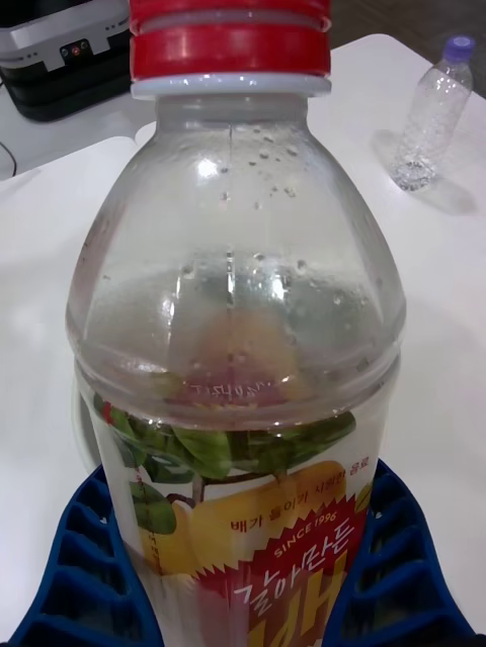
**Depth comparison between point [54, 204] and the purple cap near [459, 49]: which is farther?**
point [54, 204]

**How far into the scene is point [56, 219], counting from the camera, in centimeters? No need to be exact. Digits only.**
65

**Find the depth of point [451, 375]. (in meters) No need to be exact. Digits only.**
0.49

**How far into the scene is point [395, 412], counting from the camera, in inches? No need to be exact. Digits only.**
19

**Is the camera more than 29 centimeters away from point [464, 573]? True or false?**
True.

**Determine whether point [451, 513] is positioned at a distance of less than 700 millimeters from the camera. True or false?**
True.

